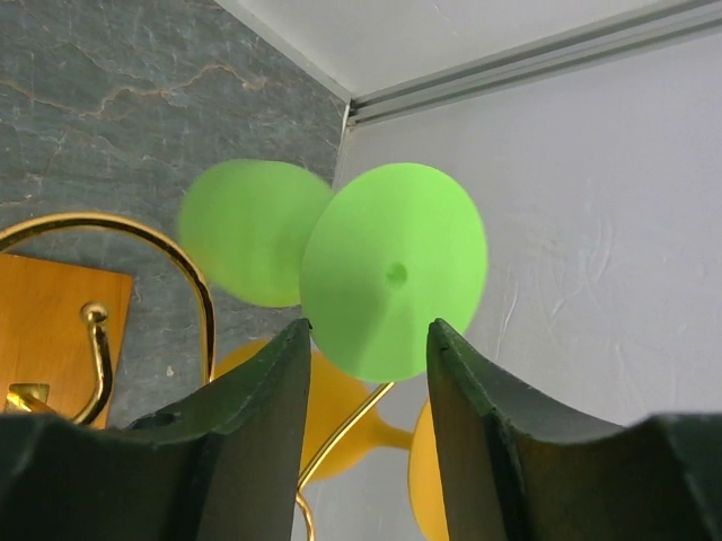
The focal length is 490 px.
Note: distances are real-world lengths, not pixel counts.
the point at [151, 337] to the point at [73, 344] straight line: 7 centimetres
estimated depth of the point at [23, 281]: 36 centimetres
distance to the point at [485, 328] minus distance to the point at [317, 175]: -13 centimetres
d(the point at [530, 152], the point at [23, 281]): 47 centimetres
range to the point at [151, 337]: 46 centimetres
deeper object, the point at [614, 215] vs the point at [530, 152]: The point at [530, 152]
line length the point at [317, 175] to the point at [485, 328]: 28 centimetres
